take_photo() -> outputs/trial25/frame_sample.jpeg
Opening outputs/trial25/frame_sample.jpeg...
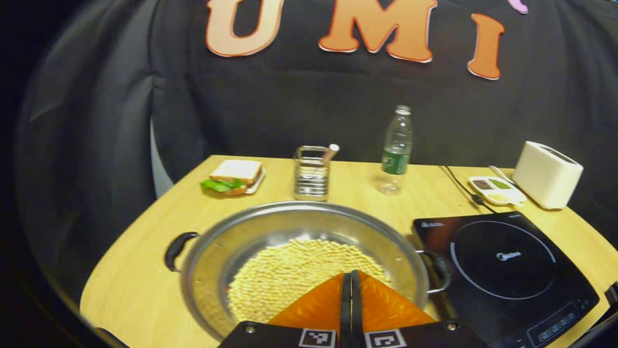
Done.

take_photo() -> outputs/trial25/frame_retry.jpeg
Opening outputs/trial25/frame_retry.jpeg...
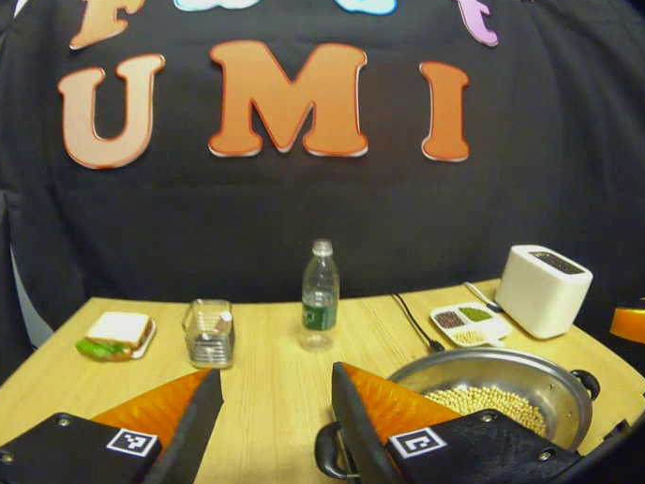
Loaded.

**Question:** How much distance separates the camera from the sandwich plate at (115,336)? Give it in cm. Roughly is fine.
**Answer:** From the lens, the sandwich plate at (115,336) is about 41 centimeters away.

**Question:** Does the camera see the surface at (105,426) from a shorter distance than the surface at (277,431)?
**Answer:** yes

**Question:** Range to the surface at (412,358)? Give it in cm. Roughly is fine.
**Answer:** The camera's distance to the surface at (412,358) comes out to 49 centimeters.

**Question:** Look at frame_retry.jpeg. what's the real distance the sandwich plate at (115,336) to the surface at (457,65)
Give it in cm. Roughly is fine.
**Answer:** The segment joining the sandwich plate at (115,336) and the surface at (457,65) has a length of 111 centimeters.

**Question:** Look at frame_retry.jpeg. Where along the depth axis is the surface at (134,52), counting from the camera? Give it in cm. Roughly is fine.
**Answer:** Looking through the camera, the surface at (134,52) is about 49 centimeters away.

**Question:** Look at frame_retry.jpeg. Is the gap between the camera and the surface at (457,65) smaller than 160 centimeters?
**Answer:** yes

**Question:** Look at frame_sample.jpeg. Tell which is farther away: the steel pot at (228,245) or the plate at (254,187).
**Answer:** Between the steel pot at (228,245) and the plate at (254,187), the greater distance from the camera belongs to the plate.

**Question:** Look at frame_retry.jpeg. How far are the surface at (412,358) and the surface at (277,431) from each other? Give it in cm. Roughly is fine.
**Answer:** As the crow flies, the surface at (412,358) to the surface at (277,431) is 28 centimeters.

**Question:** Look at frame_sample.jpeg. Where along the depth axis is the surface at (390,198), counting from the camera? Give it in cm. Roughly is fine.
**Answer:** The surface at (390,198) lies at roughly 49 centimeters from the camera.

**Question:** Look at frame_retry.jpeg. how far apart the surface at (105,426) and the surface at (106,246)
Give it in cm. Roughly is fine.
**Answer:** The real-world distance between the surface at (105,426) and the surface at (106,246) is approximately 80 centimeters.

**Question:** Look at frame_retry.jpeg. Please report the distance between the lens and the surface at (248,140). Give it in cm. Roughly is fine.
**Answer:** Measured from the camera, the surface at (248,140) is 63 centimeters away.

